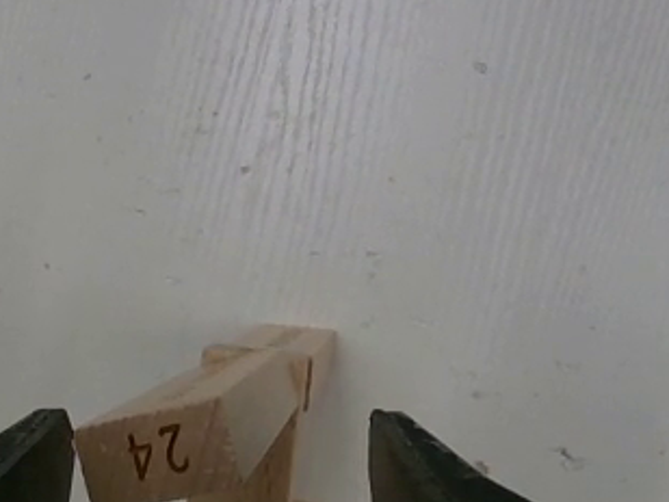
In this image, the depth of the spot at (317, 342) is roughly 0.258 metres.
In this image, the depth of the spot at (315, 48) is roughly 0.284 metres.
A string stretched from the spot at (628, 375) to the spot at (284, 113) would measure 0.139 metres.
